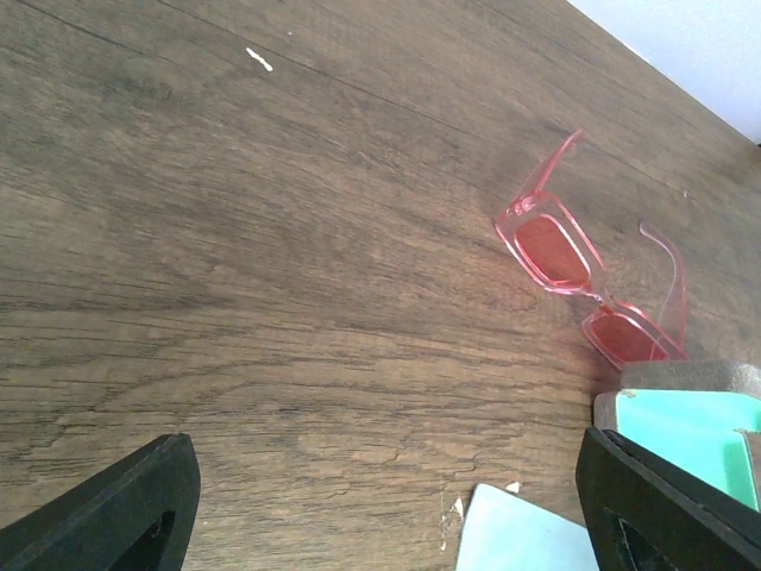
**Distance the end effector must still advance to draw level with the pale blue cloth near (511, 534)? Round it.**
The axial distance from the jaws to the pale blue cloth near (511, 534) is 0.08 m.

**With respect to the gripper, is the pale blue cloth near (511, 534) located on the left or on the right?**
In the photo, the pale blue cloth near (511, 534) is found to the right of the gripper.

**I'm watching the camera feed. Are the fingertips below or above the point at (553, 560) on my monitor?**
The fingertips appear above the point at (553, 560) in the picture.

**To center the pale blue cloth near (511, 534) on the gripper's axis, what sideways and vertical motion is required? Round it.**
The alignment correction needed for the pale blue cloth near (511, 534) in the gripper's own frame is 0.06 m right and 0.13 m down.

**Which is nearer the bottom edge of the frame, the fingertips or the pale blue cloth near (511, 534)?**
The pale blue cloth near (511, 534) is nearer the bottom of the frame than the fingertips.

